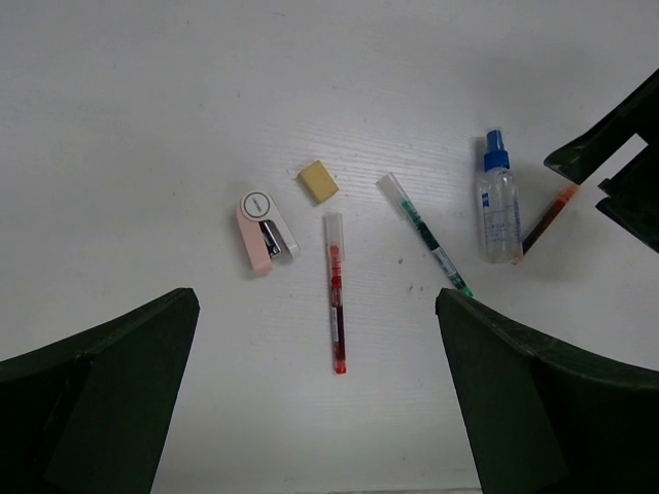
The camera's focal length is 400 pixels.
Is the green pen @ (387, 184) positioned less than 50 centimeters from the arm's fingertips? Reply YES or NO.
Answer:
YES
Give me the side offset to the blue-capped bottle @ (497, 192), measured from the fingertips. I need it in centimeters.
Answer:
right: 16.2 centimeters
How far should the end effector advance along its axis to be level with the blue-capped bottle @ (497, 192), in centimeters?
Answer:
20.0 centimeters
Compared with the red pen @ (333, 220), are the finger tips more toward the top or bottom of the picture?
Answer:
bottom
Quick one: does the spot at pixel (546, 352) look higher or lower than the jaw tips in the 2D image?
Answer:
lower
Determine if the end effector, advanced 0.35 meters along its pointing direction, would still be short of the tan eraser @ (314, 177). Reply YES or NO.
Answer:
NO
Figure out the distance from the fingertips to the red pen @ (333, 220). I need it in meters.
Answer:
0.216 meters
